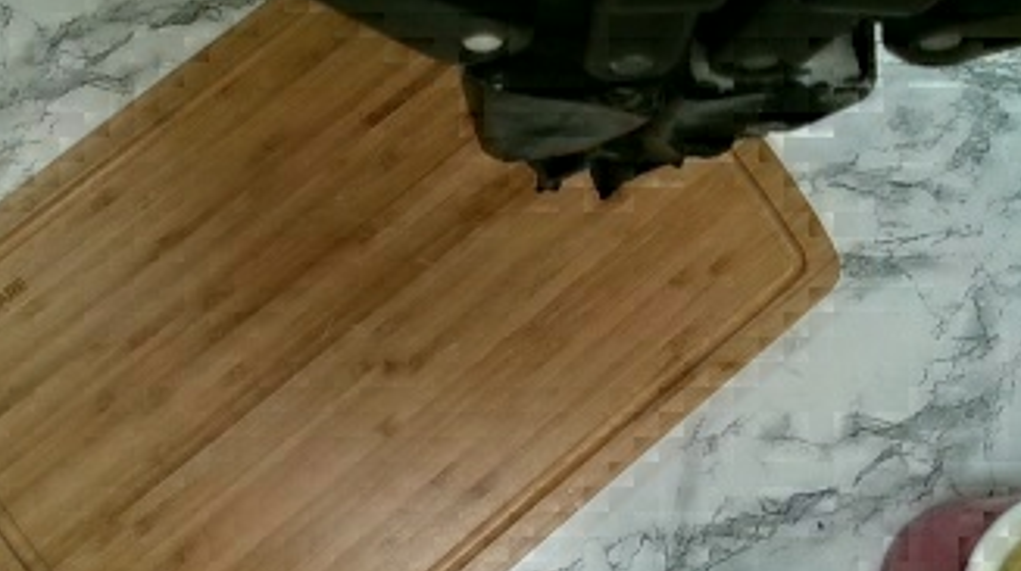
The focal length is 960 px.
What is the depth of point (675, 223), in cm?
47.7
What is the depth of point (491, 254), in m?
0.473
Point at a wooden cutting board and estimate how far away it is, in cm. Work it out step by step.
Pixel: (329, 375)
Edge pixels: (143, 96), (532, 543)
Size in the image = √((532 − 143)² + (543 − 96)²) = 593 px
True size ≈ 29.4 cm
Distance = focal length × true size / size in the image = 960 × 29.4 / 593 = 47.6 cm
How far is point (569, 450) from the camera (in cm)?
45.9
